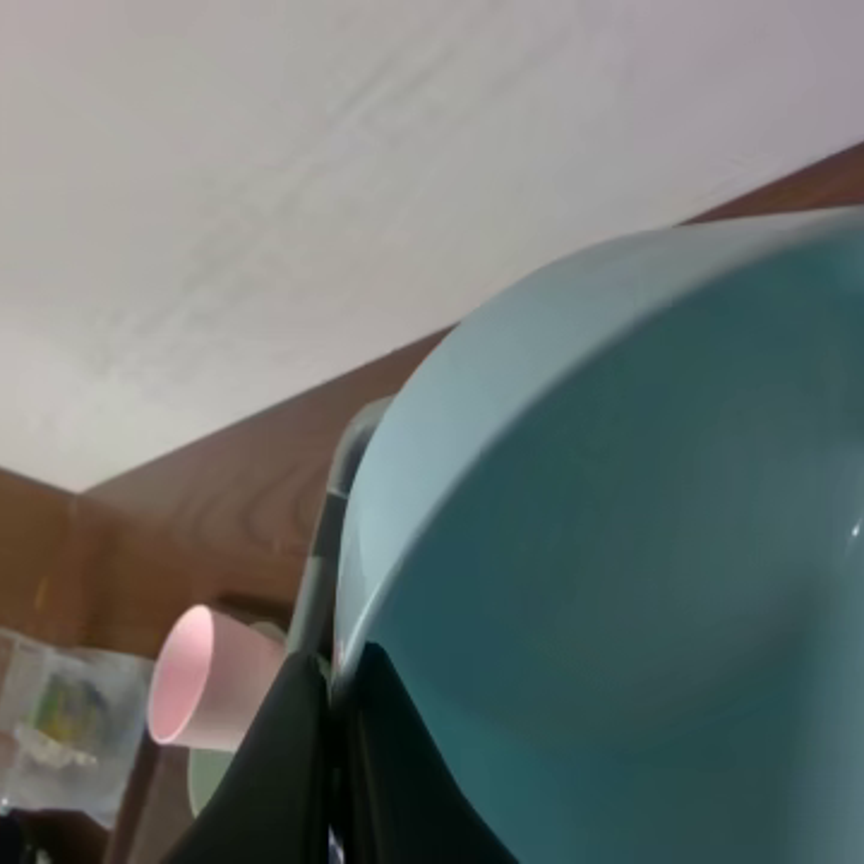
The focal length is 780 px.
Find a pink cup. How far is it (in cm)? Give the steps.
Pixel: (217, 663)
Edges: (178, 744), (239, 621)
Apparent size = √((239 − 178)² + (744 − 621)²) = 137 px
Actual size ≈ 7.1 cm
Distance from the camera = focal length × actual size / apparent size = 780 × 7.1 / 137 = 40.4 cm
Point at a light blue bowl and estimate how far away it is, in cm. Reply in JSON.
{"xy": [718, 579], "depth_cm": 15.2}
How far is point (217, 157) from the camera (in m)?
0.402
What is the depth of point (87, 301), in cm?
60.4
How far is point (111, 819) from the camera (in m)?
0.666
